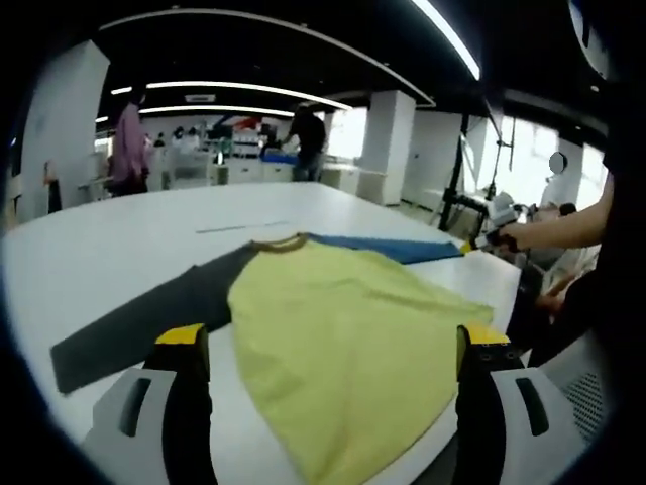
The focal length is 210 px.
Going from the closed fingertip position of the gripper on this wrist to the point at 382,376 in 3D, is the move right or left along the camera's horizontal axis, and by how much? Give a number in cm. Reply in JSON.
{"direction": "right", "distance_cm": 5.5}

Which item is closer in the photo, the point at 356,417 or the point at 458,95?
the point at 356,417

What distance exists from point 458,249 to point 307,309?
0.499 m

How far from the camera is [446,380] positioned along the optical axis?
17.6cm

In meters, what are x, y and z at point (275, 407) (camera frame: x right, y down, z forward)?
(-0.050, 0.149, 0.139)

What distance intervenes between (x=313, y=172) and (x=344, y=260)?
2.265 m

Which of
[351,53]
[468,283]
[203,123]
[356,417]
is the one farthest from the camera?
[203,123]

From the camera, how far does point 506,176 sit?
2953 millimetres

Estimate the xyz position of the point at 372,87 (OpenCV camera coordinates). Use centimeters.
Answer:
(94.6, -346.9, 401.7)

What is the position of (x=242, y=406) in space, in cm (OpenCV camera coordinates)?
(-7.9, 14.9, 13.2)

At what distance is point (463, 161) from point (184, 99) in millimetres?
6778

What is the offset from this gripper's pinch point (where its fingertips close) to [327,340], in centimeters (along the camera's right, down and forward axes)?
(-0.3, 6.7, 10.2)

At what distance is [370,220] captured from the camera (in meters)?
0.694

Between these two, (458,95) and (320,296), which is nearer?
(320,296)

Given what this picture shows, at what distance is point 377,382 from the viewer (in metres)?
0.178

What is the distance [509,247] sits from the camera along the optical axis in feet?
1.212

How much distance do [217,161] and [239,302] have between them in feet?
7.763

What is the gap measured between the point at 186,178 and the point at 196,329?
2.354 m

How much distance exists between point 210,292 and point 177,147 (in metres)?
2.217

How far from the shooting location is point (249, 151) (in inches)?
198.47

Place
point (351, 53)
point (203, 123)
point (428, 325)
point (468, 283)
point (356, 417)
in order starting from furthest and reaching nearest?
point (203, 123) → point (351, 53) → point (468, 283) → point (428, 325) → point (356, 417)

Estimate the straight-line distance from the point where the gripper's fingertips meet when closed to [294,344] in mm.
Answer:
116

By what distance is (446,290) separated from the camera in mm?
344

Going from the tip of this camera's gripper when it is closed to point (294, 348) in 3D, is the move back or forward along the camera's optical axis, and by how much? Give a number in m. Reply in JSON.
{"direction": "forward", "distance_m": 0.082}

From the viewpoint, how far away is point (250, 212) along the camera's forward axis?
0.612 meters

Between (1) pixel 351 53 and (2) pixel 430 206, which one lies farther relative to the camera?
(2) pixel 430 206

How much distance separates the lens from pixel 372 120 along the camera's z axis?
429.7 centimetres
